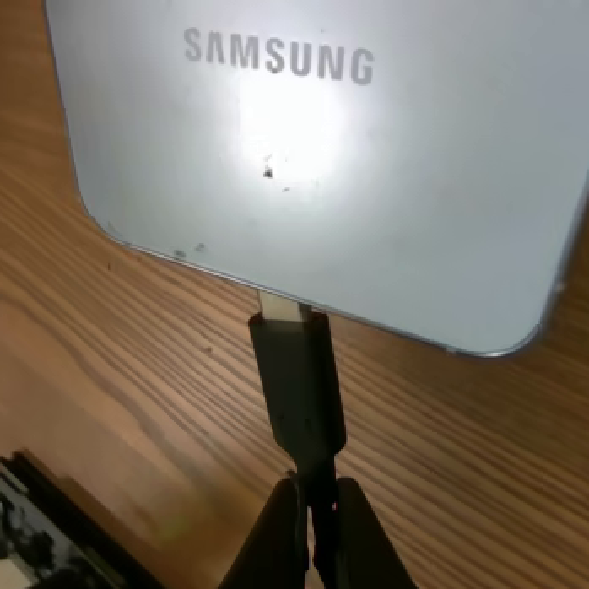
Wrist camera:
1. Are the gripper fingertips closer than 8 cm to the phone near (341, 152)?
Yes.
